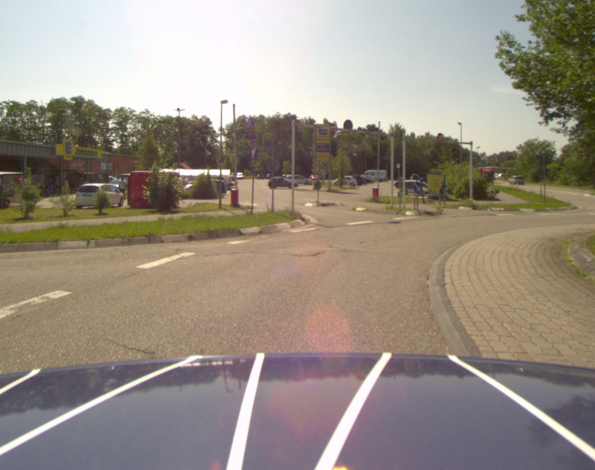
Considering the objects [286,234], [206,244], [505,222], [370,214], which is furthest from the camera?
[370,214]

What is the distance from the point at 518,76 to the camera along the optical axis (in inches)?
426

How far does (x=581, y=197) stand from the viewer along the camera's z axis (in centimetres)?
3728

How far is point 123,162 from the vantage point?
69.5 m

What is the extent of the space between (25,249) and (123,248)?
2.07 m

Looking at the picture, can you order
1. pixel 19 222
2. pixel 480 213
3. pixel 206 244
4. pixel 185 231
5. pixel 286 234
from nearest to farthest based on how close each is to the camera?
pixel 206 244 → pixel 185 231 → pixel 286 234 → pixel 19 222 → pixel 480 213

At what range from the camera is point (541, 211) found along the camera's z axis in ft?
71.7

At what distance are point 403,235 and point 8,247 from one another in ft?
34.2

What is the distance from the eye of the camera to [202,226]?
11.9m

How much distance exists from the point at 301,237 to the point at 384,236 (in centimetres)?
244

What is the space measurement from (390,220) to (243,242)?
307 inches

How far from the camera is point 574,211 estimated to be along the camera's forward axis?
76.5 ft

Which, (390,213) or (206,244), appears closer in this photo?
(206,244)

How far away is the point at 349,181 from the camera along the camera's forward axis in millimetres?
56063

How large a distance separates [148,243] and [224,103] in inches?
509

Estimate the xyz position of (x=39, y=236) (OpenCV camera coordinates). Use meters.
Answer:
(-7.33, 0.06, 10.03)

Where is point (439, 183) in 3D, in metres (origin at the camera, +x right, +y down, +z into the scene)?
(11.82, -4.59, 32.88)

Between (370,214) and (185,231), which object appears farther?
(370,214)

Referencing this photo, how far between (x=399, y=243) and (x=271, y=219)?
5832 millimetres

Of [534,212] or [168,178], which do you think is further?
[534,212]

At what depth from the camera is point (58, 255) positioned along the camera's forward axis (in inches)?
316

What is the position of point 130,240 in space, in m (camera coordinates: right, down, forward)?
(-4.25, 0.13, 9.17)

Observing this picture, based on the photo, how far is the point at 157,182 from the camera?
18.5 metres
